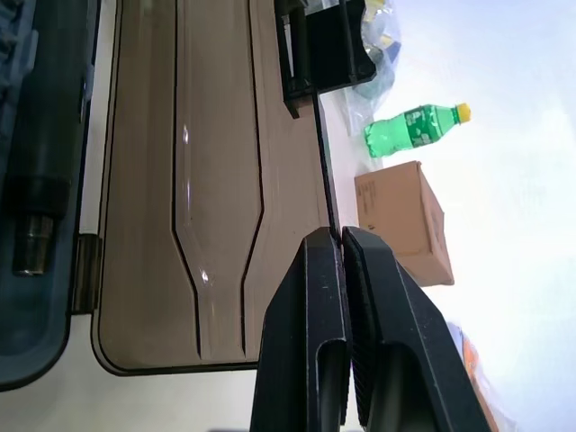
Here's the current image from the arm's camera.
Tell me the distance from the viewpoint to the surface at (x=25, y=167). 126 mm
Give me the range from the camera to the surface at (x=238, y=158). 136 mm
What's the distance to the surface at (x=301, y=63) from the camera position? 135 mm
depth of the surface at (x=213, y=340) 123 mm
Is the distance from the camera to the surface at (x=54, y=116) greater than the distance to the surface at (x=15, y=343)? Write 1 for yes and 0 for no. 1
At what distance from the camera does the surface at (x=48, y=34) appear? 147 mm
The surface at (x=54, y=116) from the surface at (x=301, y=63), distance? 99 mm
